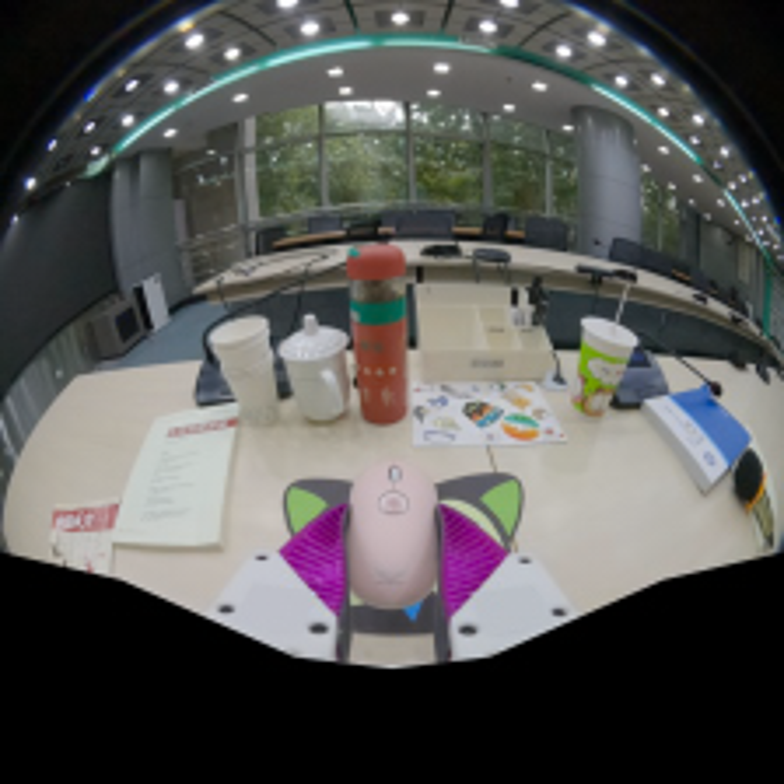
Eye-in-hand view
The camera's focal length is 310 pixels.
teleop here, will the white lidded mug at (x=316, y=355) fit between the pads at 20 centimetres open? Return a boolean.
True

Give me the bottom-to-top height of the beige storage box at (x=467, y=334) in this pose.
11 centimetres

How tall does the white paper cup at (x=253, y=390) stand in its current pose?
9 centimetres

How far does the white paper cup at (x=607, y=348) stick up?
13 centimetres

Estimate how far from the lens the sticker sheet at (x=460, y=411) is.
42 centimetres

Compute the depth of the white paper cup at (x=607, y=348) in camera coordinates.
32 centimetres

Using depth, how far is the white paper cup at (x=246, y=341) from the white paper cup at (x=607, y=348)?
45 centimetres

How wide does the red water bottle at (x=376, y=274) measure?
5 centimetres

